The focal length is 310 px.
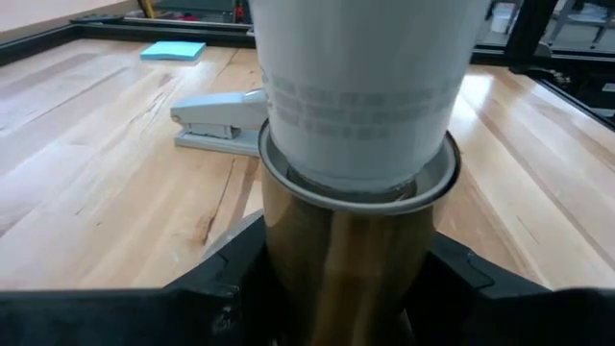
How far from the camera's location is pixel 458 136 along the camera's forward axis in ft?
0.927

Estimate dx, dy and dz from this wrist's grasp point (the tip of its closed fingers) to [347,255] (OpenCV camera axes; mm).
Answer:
(-3, -4, -50)

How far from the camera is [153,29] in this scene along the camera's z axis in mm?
448

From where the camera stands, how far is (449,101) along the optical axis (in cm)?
5.2

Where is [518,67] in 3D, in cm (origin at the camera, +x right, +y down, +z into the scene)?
(29.7, -15.5, 44.0)

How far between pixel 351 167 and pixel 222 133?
0.661 ft

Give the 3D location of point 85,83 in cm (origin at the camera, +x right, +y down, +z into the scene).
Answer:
(-24.2, -10.0, 33.1)

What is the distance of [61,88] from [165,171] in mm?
204

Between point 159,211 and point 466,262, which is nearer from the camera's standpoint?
point 466,262

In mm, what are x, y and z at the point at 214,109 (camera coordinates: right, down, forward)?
(-70, -49, 227)

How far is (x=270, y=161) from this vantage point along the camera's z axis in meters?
0.061

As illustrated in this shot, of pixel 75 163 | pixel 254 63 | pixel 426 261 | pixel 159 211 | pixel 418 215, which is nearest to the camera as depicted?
pixel 418 215

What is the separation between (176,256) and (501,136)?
28.8 centimetres

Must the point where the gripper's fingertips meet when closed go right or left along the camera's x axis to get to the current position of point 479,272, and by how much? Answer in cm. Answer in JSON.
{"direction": "right", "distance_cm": 2.6}

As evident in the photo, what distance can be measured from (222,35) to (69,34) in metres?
0.218

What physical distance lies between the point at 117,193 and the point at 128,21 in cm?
40.0

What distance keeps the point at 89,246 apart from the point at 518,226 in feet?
0.810

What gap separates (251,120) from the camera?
0.227 m

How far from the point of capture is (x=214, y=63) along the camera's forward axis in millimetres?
398

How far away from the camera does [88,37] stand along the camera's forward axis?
452 mm

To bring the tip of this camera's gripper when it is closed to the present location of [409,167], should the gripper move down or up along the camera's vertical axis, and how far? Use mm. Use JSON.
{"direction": "up", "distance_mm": 21}

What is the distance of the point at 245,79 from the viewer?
36.4cm

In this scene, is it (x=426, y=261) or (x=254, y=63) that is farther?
(x=254, y=63)

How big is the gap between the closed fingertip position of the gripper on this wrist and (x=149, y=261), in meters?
0.105

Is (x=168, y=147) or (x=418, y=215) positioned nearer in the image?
(x=418, y=215)

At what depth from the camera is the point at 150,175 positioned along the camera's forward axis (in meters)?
0.212

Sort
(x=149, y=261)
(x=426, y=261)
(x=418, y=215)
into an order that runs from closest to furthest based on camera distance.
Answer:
(x=418, y=215), (x=426, y=261), (x=149, y=261)
